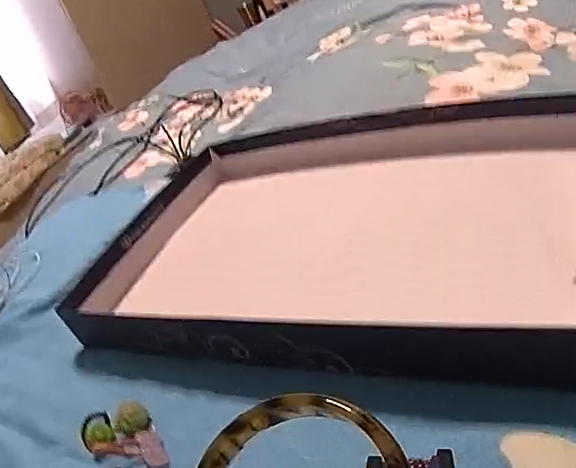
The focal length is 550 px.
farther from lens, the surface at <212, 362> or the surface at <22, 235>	the surface at <22, 235>
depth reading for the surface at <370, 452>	18.2cm
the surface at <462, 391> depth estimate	18.6cm
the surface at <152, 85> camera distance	274.2cm
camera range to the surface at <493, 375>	17.7cm
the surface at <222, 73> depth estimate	125.8cm
